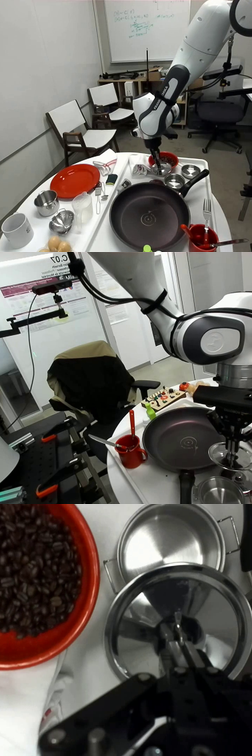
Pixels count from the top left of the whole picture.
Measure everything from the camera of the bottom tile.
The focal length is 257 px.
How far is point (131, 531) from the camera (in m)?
0.24
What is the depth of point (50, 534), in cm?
23.4
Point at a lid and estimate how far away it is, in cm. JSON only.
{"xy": [219, 605], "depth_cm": 18.1}
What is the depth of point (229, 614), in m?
0.18
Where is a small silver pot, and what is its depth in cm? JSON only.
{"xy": [165, 539], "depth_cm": 26.0}
